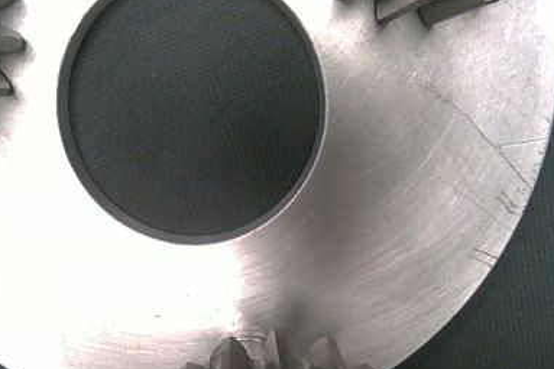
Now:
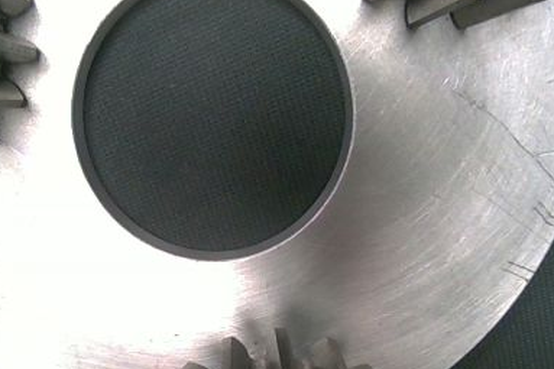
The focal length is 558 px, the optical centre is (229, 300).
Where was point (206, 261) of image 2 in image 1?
[187, 245]
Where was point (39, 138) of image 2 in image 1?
[25, 124]
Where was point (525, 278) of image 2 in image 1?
[489, 264]
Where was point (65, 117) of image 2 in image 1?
[51, 105]
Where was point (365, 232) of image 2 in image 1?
[337, 218]
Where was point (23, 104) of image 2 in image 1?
[10, 93]
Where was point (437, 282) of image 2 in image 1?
[405, 267]
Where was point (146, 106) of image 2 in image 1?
[129, 95]
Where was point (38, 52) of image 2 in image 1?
[24, 42]
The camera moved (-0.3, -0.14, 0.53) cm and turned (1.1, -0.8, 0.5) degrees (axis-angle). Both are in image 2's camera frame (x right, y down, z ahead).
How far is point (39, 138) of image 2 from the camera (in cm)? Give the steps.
In image 1: (25, 124)
Lens distortion: small
Without the rotation = (25, 124) rotated by (-1.1, 0.8, -0.5) degrees = (33, 138)
Parallax in x = 33 - 39 = -6 px, too small to triangulate
Depth by eye ≈ 10.1 cm
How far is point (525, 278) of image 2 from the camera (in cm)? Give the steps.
In image 1: (489, 264)
Lens distortion: small
Without the rotation = (489, 264) rotated by (-1.1, 0.8, -0.5) degrees = (498, 272)
Parallax in x = 498 - 525 = -27 px
Pixels from centre = 498 - 229 = 269 px
Depth = (focal length * move right - pixels from centre * move ahead) / parallax = (558 * (-0.3) - 269 * 0.53) / (-27) = (-167.4 - 142.57) / (-27) = -309.97 / (-27) = 11.5 cm
